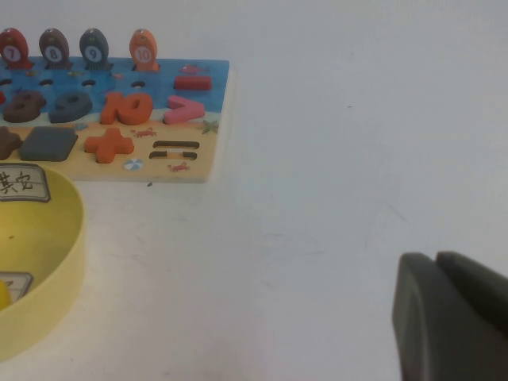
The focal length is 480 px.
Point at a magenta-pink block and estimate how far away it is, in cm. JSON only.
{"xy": [184, 110], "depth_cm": 40.7}
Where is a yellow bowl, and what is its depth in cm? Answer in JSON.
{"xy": [41, 233], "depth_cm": 31.1}
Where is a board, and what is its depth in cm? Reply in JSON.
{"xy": [109, 143], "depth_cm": 37.8}
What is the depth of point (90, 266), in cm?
29.8
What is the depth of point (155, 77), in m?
0.456
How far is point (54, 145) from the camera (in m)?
0.377
